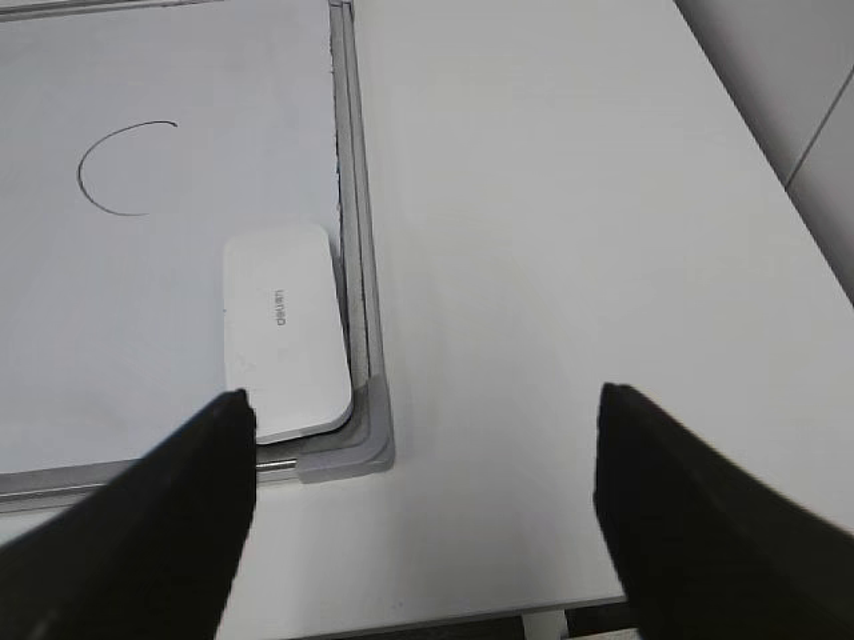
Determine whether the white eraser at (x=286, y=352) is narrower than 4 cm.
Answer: No.
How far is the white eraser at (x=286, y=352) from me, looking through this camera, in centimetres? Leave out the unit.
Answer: 31.0
